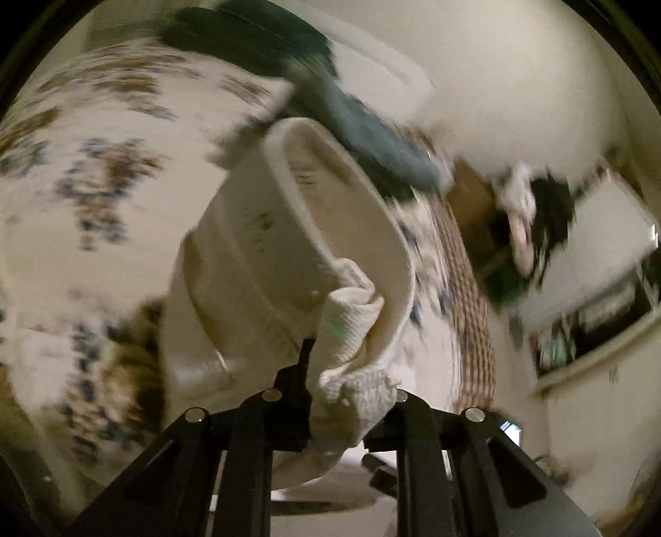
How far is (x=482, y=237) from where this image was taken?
1.914 m

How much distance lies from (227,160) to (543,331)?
2739 millimetres

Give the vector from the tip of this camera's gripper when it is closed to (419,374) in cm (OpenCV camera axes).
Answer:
(14.4, 12.4, 24.5)

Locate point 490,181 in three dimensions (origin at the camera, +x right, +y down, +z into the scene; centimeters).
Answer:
(146.5, -88.7, 187.4)

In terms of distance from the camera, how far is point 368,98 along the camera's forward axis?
53.86 inches

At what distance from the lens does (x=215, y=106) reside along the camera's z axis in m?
0.455

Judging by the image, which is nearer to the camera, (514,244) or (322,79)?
(322,79)

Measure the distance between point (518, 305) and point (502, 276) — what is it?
0.521 m

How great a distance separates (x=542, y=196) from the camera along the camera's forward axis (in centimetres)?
121.6

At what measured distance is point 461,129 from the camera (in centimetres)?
156.8

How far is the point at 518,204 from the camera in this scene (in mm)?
1334

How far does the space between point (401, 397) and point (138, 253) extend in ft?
0.999

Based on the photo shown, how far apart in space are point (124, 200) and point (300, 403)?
0.349 meters

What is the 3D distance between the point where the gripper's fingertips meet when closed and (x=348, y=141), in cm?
31.8

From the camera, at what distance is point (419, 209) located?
2.248 ft

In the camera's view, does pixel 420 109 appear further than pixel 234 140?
Yes

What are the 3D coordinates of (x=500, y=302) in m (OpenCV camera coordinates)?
(1.524, 0.227, 1.915)

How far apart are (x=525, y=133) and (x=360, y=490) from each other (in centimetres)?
257.6

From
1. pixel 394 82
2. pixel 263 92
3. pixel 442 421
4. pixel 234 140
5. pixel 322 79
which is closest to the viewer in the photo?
pixel 442 421

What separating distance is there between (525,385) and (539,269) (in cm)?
116.4

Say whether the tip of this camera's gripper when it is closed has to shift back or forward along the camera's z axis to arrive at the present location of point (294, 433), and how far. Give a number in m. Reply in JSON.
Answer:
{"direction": "back", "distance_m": 0.064}

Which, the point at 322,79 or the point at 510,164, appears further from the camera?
the point at 510,164

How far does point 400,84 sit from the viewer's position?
129.9 centimetres

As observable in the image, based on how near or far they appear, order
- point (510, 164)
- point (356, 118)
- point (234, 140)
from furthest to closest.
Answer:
point (510, 164) → point (234, 140) → point (356, 118)

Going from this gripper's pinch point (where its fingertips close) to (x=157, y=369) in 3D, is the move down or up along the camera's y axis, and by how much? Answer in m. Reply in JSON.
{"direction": "down", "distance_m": 0.059}

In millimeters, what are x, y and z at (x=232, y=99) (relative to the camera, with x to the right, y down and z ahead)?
(-268, -476, 510)

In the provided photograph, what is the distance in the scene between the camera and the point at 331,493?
212mm
